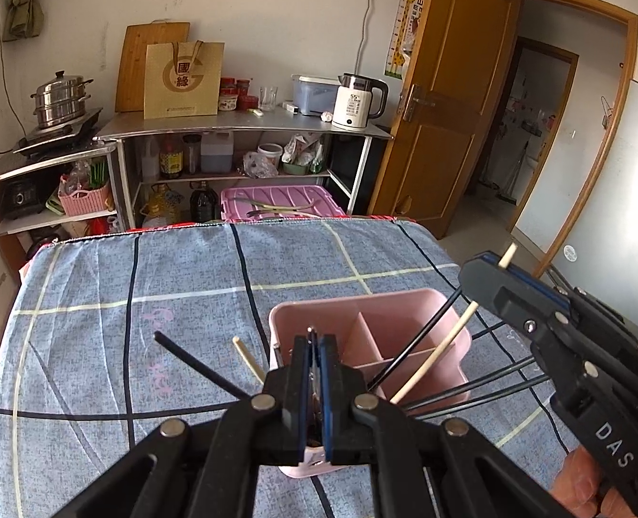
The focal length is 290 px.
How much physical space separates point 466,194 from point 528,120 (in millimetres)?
1481

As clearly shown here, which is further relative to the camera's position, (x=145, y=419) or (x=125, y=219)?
(x=125, y=219)

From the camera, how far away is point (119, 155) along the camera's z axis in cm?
82.8

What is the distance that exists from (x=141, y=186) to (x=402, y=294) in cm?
136.9

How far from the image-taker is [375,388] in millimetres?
198

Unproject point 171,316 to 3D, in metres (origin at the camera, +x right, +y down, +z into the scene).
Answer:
(-0.181, 0.069, 0.323)

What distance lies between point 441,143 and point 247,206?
106.0 centimetres

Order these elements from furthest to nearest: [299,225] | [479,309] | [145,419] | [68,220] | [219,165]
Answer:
[219,165] > [68,220] > [299,225] > [479,309] > [145,419]

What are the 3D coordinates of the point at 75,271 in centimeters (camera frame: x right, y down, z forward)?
(-36.7, 1.6, 33.0)

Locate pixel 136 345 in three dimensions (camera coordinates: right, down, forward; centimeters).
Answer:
(-20.9, 9.8, 27.8)

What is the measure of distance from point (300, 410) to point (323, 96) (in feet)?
4.532

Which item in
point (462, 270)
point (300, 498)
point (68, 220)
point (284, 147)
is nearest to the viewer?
point (462, 270)

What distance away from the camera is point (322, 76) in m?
1.332

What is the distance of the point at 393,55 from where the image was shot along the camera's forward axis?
1366 millimetres

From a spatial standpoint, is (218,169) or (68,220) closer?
(68,220)

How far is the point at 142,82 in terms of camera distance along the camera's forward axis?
96.6cm

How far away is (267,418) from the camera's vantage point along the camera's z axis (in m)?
0.073

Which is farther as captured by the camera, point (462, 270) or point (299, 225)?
point (299, 225)

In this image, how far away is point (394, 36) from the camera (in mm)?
1286

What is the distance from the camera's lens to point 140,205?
1.168m

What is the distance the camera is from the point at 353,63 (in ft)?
4.377

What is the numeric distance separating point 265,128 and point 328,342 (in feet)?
3.380

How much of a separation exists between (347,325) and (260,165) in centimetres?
128.2
